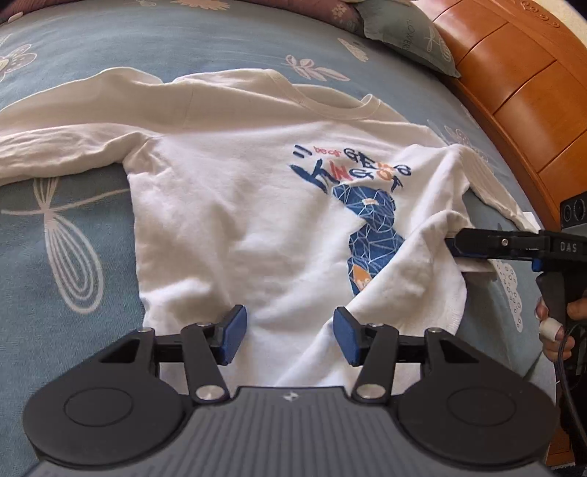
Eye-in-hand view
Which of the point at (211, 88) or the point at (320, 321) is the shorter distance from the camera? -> The point at (320, 321)
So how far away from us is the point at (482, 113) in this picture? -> Roughly 691mm
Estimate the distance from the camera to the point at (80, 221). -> Roughly 141mm
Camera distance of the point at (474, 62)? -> Roughly 665mm
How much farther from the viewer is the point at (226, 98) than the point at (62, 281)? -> Roughly 105mm
